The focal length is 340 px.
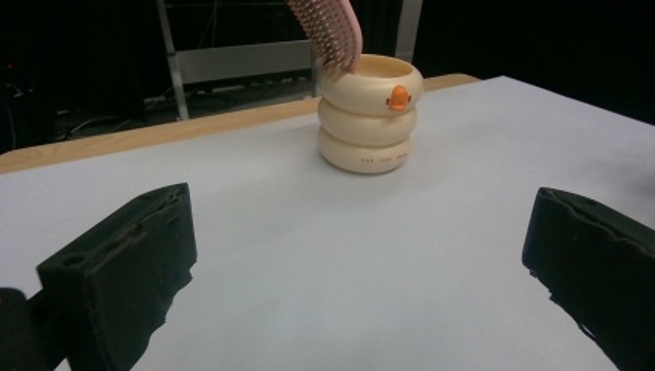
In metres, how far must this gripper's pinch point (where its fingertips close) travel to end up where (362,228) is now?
0.174

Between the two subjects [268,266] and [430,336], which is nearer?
[430,336]

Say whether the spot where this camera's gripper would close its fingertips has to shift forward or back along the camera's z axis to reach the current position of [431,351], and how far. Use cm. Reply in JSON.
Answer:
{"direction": "forward", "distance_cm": 8.5}

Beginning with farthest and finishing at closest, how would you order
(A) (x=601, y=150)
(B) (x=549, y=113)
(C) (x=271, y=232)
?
1. (B) (x=549, y=113)
2. (A) (x=601, y=150)
3. (C) (x=271, y=232)

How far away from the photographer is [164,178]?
0.324 m

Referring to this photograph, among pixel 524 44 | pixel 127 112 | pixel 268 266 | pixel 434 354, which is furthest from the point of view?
pixel 127 112

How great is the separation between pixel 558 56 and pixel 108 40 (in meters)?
1.681

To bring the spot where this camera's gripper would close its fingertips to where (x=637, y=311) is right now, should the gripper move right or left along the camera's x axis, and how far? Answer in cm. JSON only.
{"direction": "right", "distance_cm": 4.7}

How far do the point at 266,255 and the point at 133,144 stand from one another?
268 millimetres

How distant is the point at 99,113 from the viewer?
62.94 inches

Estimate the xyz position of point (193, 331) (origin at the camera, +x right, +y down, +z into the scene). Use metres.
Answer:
(-0.079, 0.088, 0.199)

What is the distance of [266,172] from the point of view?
13.53 inches

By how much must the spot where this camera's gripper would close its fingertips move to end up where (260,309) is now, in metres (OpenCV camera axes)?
(-0.053, 0.073, 0.102)

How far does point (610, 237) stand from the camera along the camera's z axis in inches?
2.53

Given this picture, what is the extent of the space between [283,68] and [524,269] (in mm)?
1724

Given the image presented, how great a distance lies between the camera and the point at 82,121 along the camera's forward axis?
168.0cm

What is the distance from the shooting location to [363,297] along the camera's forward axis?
22.5 cm

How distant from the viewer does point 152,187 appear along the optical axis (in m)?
0.311

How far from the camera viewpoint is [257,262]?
0.246 metres

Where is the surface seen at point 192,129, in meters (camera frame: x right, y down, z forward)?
(-0.182, -0.077, 0.454)

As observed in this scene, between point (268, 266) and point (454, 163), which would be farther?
point (454, 163)

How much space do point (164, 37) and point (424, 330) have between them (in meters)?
1.586

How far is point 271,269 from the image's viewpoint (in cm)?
24.1

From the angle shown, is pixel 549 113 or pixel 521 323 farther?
pixel 549 113

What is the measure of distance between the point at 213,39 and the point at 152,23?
0.300 m

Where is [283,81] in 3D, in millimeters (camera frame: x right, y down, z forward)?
(-292, -715, 2294)

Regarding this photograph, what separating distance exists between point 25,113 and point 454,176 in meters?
1.608
